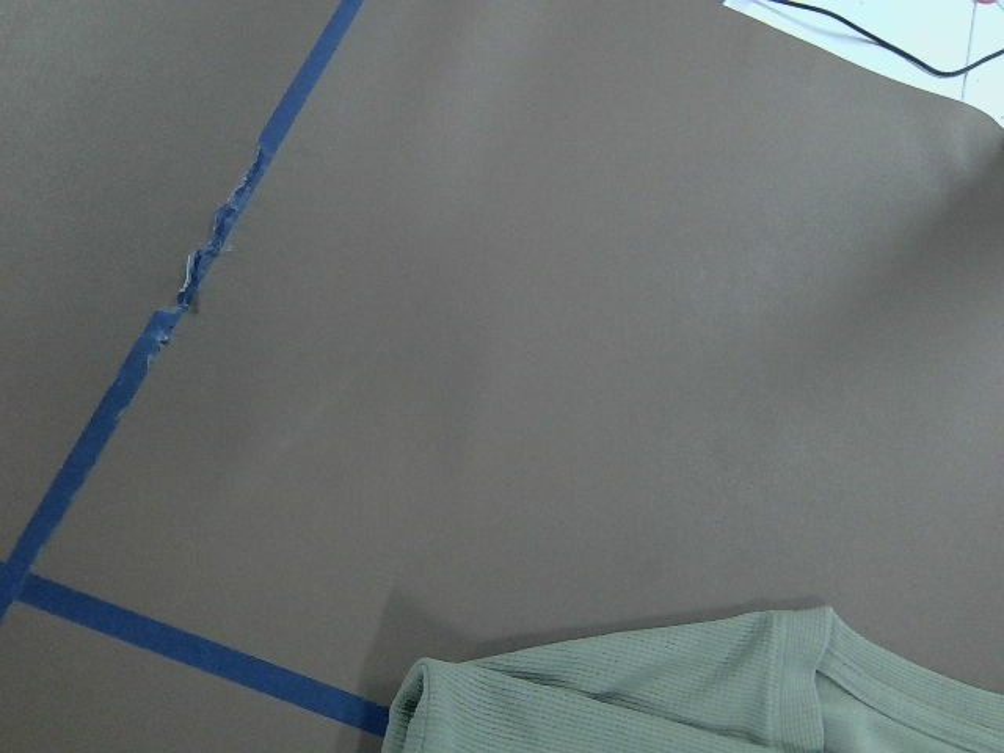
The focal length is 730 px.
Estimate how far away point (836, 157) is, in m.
0.391
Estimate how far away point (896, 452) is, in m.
0.339
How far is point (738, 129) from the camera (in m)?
0.384
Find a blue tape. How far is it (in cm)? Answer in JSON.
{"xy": [50, 596], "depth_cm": 25.8}
